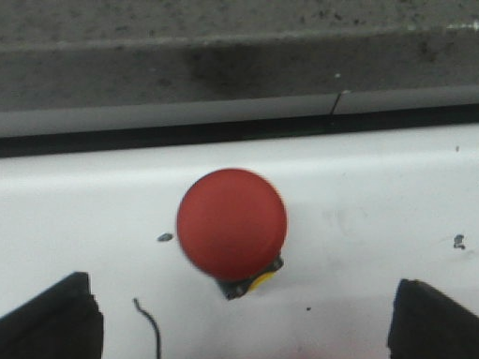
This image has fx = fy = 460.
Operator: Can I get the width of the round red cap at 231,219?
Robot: I'd estimate 38 millimeters.
